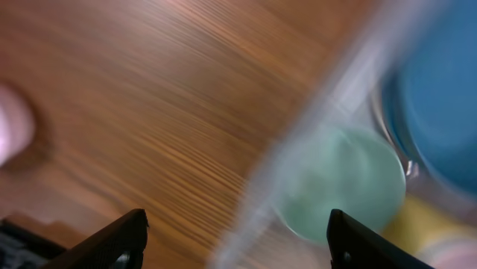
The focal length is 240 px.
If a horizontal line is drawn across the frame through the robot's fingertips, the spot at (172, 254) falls below it.
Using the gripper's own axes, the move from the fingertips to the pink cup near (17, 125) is 10.7 inches left, 1.8 inches down and 7.8 inches forward.
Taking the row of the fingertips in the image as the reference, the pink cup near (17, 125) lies above it.
